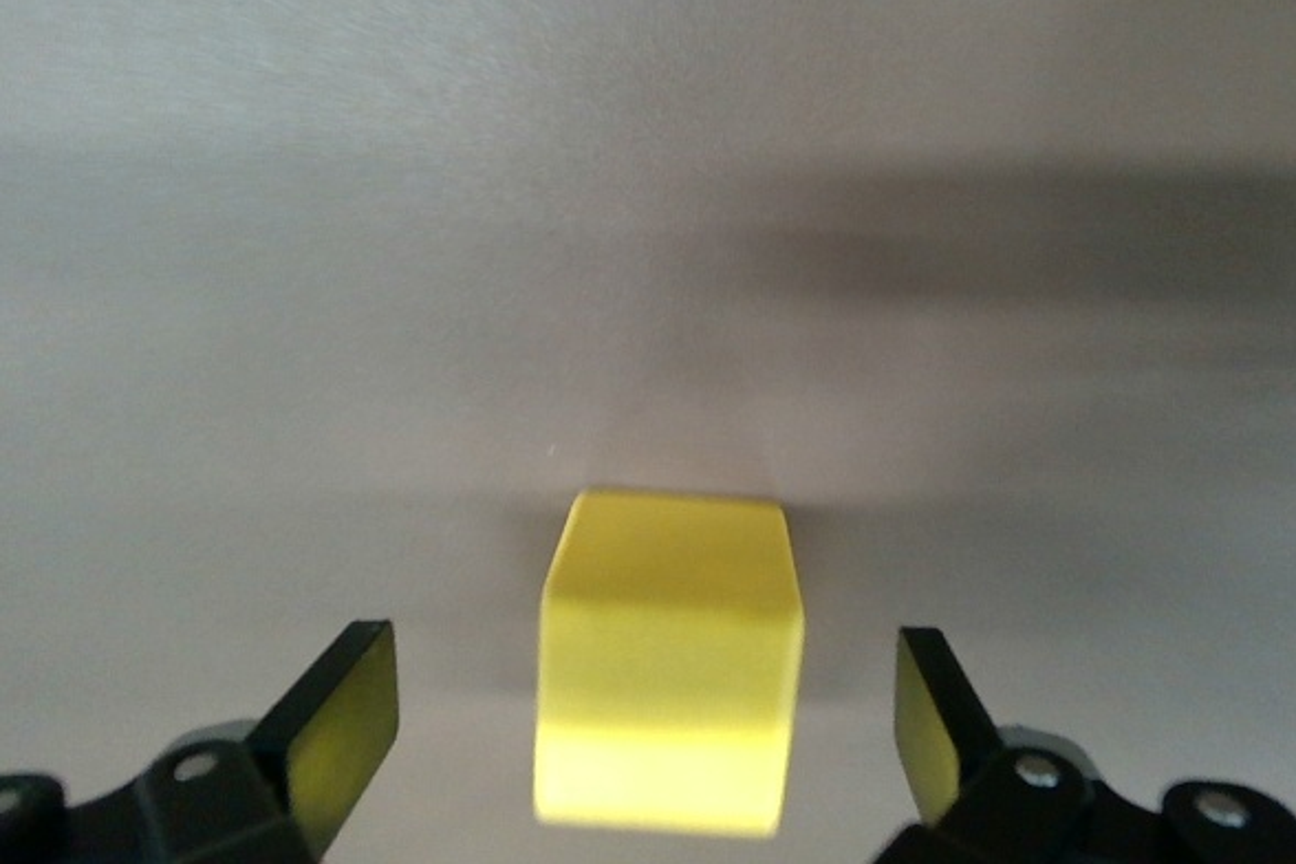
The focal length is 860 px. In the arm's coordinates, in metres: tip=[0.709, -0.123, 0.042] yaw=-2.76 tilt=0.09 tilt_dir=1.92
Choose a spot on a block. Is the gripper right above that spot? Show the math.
Block: pixel (673, 609)
Spot straight below the gripper: (654, 648)
Offset right in the picture ≈ 0.004 m
Offset up in the picture ≈ 0.010 m
Picture right, in the arm's axes = (cos(yaw), sin(yaw)) = (cos(-2.76), sin(-2.76)) = (-0.928, -0.372)
Picture up, in the arm's axes = (-sin(yaw), cos(yaw)) = (0.372, -0.928)
Move = offset right × picture right + offset up × picture up = 0.004 × (-0.928, -0.372) + 0.010 × (0.372, -0.928) = (0.000, -0.011) m
New position = tip + move = (0.709, -0.123) + (0.000, -0.011) = (0.709, -0.134) m
Distance to move = √(0.000² + (-0.011)²) = 0.011 m
Lined up (within 0.02 m)? 0.011 < 0.02, so yes
